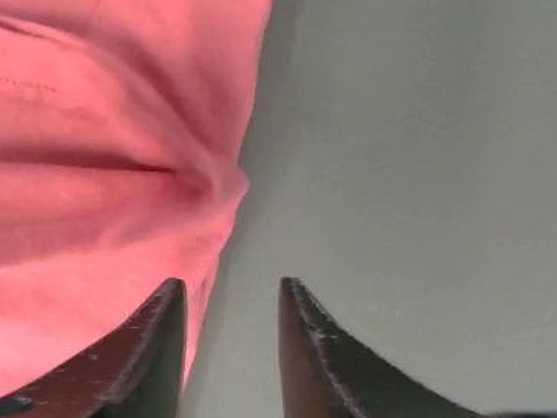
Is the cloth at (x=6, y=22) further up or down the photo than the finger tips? up
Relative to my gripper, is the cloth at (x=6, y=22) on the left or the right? left
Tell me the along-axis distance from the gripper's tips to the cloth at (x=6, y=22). 7.2 cm
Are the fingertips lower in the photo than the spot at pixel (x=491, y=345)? no
